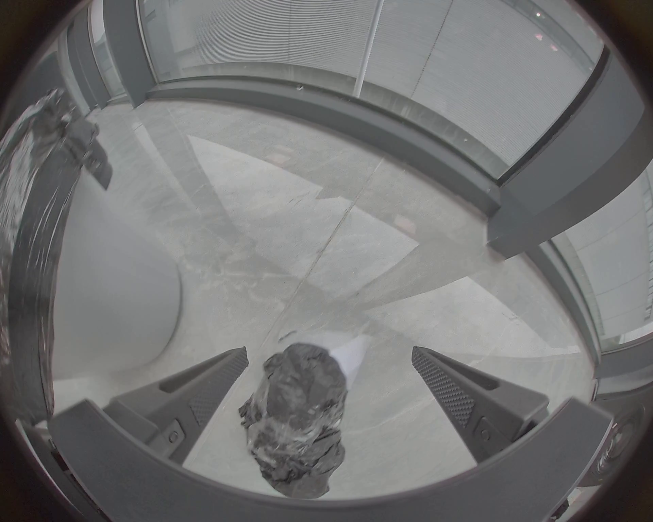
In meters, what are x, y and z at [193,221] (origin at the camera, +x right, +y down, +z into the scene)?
(-0.199, -0.062, 0.225)

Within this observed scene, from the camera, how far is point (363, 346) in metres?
0.197

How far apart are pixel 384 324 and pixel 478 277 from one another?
0.198 meters

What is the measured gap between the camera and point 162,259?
0.621ft

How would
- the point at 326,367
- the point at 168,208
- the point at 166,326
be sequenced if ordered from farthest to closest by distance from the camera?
the point at 168,208
the point at 166,326
the point at 326,367

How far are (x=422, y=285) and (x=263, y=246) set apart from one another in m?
0.224

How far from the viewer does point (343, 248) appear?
0.235m

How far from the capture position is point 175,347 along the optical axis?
0.167 m

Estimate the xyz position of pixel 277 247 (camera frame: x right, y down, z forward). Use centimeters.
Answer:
(-6.2, -1.9, 22.6)

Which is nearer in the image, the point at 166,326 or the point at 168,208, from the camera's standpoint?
the point at 166,326

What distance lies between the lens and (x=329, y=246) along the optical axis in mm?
233

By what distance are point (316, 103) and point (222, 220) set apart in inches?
11.58

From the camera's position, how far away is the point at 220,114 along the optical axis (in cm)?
31.1

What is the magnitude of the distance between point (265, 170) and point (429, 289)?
31.8 centimetres

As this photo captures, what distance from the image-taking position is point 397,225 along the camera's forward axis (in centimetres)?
26.0

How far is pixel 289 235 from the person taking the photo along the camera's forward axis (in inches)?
9.18

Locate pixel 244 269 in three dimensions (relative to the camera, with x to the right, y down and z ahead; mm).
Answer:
(-103, 9, 212)

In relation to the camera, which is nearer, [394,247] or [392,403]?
[392,403]

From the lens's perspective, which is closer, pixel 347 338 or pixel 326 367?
pixel 326 367

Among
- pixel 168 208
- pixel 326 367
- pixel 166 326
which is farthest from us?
pixel 168 208

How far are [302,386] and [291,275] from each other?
13.1cm

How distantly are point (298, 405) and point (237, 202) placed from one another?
0.857ft

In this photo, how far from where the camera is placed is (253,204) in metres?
0.243
